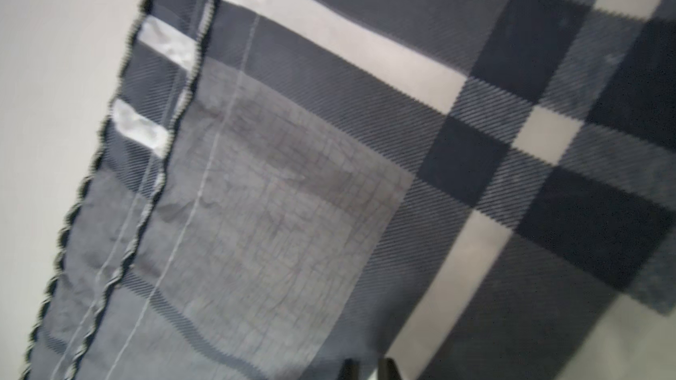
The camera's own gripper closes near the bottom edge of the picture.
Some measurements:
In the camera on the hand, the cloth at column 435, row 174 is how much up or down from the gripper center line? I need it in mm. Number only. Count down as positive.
-59
